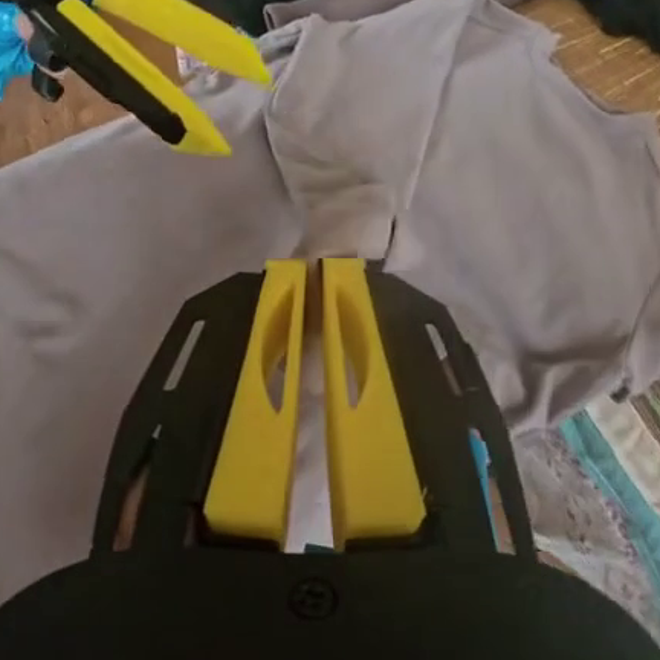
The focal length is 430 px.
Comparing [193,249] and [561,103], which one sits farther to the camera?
[561,103]

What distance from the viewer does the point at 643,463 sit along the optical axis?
1.105 feet

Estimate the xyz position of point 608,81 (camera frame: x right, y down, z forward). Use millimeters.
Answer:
(399, -330, 457)

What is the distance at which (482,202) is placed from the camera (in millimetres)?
395

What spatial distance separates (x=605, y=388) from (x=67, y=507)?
42.7cm

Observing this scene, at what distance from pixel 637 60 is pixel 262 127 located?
59.0cm

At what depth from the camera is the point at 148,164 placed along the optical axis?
0.394 meters

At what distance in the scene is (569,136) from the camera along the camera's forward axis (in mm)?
410

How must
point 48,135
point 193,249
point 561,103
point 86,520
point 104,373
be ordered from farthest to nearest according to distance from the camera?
point 48,135 → point 561,103 → point 193,249 → point 104,373 → point 86,520

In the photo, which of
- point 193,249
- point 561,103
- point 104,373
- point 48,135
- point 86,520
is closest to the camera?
point 86,520

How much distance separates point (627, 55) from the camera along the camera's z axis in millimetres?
475

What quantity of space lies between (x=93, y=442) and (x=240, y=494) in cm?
27.1

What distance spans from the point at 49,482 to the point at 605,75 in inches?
30.68

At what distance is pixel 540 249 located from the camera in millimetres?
377

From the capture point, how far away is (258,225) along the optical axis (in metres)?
0.385

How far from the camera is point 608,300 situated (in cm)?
34.9

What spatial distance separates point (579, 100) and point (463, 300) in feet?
1.037

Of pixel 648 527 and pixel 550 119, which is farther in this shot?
pixel 550 119

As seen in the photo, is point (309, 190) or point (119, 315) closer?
point (119, 315)

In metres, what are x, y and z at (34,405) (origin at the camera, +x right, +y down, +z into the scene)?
(-0.227, 0.066, 0.284)

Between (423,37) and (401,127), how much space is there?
0.155 m

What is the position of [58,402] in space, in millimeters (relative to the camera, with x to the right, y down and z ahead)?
(-206, 62, 289)

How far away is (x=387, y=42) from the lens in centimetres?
44.5
